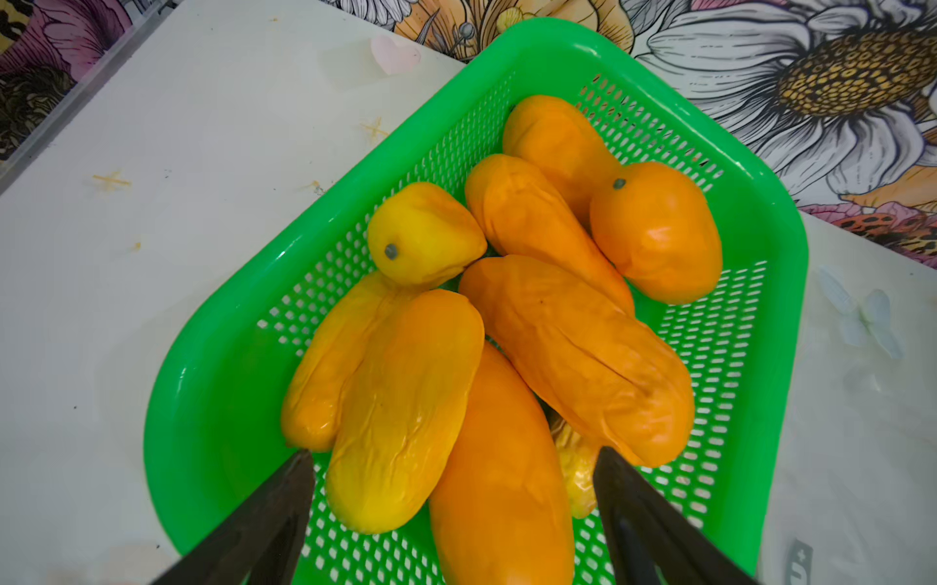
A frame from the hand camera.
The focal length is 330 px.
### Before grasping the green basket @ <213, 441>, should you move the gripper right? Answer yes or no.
No

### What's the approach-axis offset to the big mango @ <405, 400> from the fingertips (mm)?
Approximately 45 millimetres

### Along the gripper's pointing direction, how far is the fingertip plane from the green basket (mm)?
Approximately 27 millimetres

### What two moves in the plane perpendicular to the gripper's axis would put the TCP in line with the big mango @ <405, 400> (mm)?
24 millimetres to the left and 21 millimetres down

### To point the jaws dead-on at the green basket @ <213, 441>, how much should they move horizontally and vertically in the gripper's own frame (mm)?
97 millimetres to the left and 23 millimetres down

